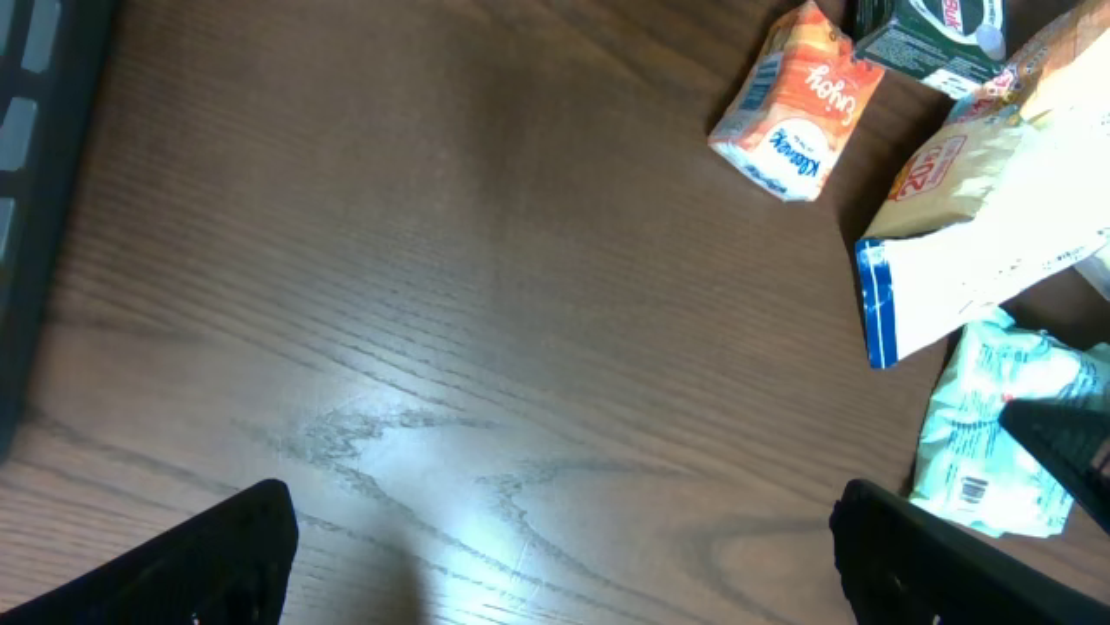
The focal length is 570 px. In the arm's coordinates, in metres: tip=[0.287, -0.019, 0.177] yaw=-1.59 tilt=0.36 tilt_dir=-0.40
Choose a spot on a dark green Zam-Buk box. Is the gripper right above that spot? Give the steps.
Dark green Zam-Buk box: at (933, 40)
Where the gripper would land: (504, 336)
Error right in the picture ≈ 0.179 m
Error up in the picture ≈ 0.134 m
Picture right, in the arm's axes = (cos(yaw), sin(yaw)) = (cos(-1.59), sin(-1.59)) = (-0.019, -1.000)
Picture up, in the arm's axes = (-sin(yaw), cos(yaw)) = (1.000, -0.019)
Move = error right × picture right + error up × picture up = 0.179 × (-0.019, -1.000) + 0.134 × (1.000, -0.019) = (0.131, -0.182) m
Target = tip + move = (0.287, -0.019) + (0.131, -0.182) = (0.418, -0.201) m
Distance to move = √(0.131² + (-0.182)²) = 0.224 m
Lined up (within 0.02 m)? 0.224 ≥ 0.02, so no
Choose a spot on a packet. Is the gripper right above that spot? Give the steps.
Packet: at (784, 129)
Where the gripper would land: (504, 336)
Error right in the picture ≈ 0.119 m
Error up in the picture ≈ 0.097 m
Picture right, in the arm's axes = (cos(yaw), sin(yaw)) = (cos(-1.59), sin(-1.59)) = (-0.019, -1.000)
Picture up, in the arm's axes = (-sin(yaw), cos(yaw)) = (1.000, -0.019)
Move = error right × picture right + error up × picture up = 0.119 × (-0.019, -1.000) + 0.097 × (1.000, -0.019) = (0.095, -0.121) m
Target = tip + move = (0.287, -0.019) + (0.095, -0.121) = (0.382, -0.140) m
Distance to move = √(0.095² + (-0.121)²) = 0.154 m
Lined up (within 0.02 m)? 0.154 ≥ 0.02, so no
